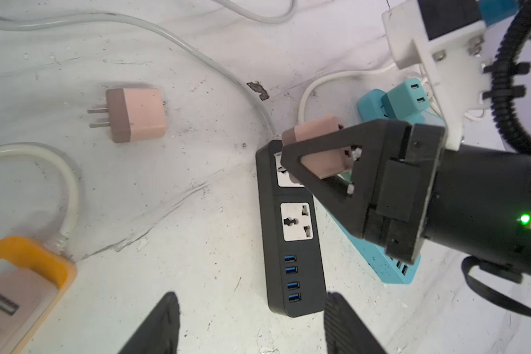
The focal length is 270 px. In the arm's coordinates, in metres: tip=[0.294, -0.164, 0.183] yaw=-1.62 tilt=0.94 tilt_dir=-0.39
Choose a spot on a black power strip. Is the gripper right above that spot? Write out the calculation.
Black power strip: at (296, 289)
Where the gripper would land: (173, 291)
Gap right in the image ≈ 0.104 m
Gap up in the image ≈ -0.001 m
Image right, in the arm's axes = (cos(yaw), sin(yaw)) = (cos(-1.62), sin(-1.62)) = (-0.049, -0.999)
Image up, in the arm's axes = (-sin(yaw), cos(yaw)) = (0.999, -0.049)
Move = gap right · image right + gap up · image up = 0.104 · (-0.049, -0.999) + (-0.001) · (0.999, -0.049) = (-0.006, -0.104) m
Goal = tip + move = (0.294, -0.164) + (-0.006, -0.104) = (0.288, -0.268) m
Distance to move = √((-0.006)² + (-0.104)²) = 0.104 m
Lined up (within 0.02 m)? 0.104 ≥ 0.02, so no
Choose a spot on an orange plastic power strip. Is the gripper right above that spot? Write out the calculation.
Orange plastic power strip: at (22, 251)
Where the gripper would land: (173, 291)
Gap right in the image ≈ -0.104 m
Gap up in the image ≈ 0.026 m
Image right, in the arm's axes = (cos(yaw), sin(yaw)) = (cos(-1.62), sin(-1.62)) = (-0.049, -0.999)
Image up, in the arm's axes = (-sin(yaw), cos(yaw)) = (0.999, -0.049)
Move = gap right · image right + gap up · image up = -0.104 · (-0.049, -0.999) + 0.026 · (0.999, -0.049) = (0.031, 0.103) m
Goal = tip + move = (0.294, -0.164) + (0.031, 0.103) = (0.325, -0.061) m
Distance to move = √(0.031² + 0.103²) = 0.108 m
Lined up (within 0.02 m)? 0.108 ≥ 0.02, so no
